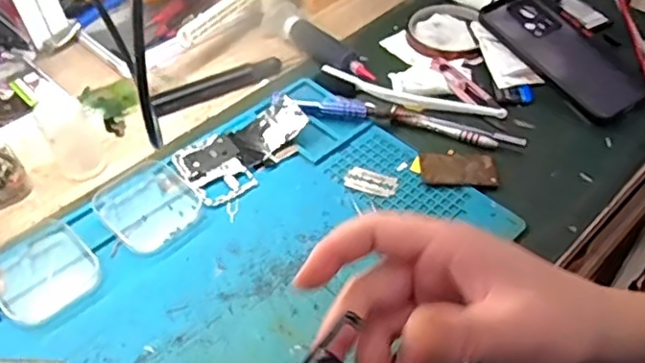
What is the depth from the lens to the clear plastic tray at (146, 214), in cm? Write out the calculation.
Edge pixels: (112, 232), (185, 182)
Physical size across the line of sight ≈ 6.6 cm
Apparent size = sqrt((185 - 112)^2 + (232 - 182)^2) = 88 px
Focal length ≈ 610 px
Distance = focal length * physical size / apparent size = 610 * 6.6 / 88 = 45.8 cm
